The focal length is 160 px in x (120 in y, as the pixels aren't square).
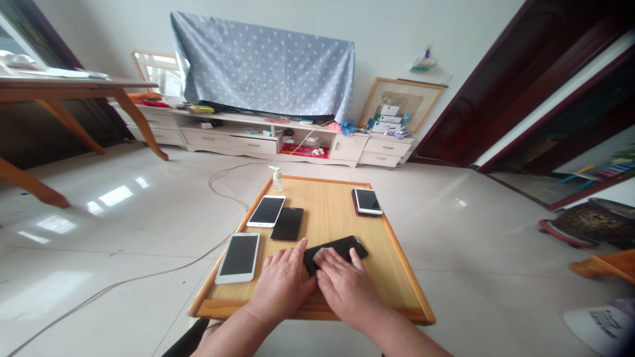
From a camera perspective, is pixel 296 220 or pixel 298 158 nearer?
pixel 296 220

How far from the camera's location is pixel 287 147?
1.96 m

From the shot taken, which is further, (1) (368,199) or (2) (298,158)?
(2) (298,158)

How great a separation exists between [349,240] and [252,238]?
24.7 cm

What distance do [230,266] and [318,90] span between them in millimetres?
1723

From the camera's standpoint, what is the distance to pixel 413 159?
7.048ft

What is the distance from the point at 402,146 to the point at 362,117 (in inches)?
24.20

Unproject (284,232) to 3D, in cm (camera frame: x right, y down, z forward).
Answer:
(-9.1, 17.5, 42.0)

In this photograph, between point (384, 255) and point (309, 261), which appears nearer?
point (309, 261)

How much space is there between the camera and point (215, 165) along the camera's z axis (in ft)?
6.03

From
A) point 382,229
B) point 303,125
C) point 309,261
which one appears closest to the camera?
point 309,261

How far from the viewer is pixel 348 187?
2.157 feet

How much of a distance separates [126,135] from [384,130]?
10.528ft

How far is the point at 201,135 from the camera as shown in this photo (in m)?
1.65

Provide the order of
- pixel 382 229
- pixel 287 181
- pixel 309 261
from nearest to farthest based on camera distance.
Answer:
pixel 309 261, pixel 382 229, pixel 287 181

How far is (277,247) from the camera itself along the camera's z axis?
1.263 ft

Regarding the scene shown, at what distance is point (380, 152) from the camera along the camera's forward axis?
1.74 metres

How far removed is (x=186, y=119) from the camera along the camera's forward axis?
155.1 cm

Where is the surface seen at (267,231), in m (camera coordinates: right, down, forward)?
(-0.137, 0.170, 0.420)

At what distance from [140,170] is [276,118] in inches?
71.38

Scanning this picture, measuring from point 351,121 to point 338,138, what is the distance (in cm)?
27.4

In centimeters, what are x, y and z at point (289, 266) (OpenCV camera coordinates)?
(-5.4, 20.2, 28.9)

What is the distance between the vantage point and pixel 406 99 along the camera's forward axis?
5.227ft
